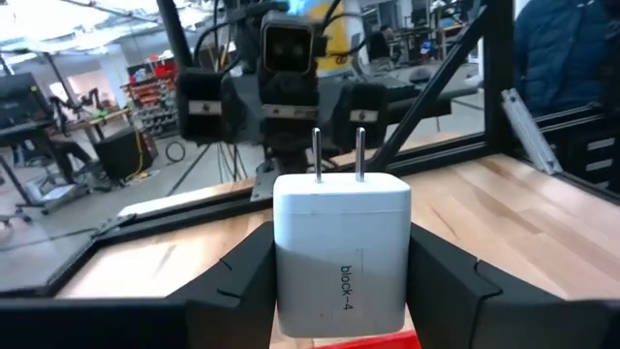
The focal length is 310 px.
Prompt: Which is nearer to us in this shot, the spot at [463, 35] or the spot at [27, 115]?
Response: The spot at [463, 35].

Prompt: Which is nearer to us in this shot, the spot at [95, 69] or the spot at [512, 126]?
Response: The spot at [512, 126].

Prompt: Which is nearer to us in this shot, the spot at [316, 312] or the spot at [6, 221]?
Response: The spot at [316, 312].

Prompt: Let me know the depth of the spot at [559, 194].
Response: 0.390 m.

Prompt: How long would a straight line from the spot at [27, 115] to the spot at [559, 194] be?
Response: 4.251 m.

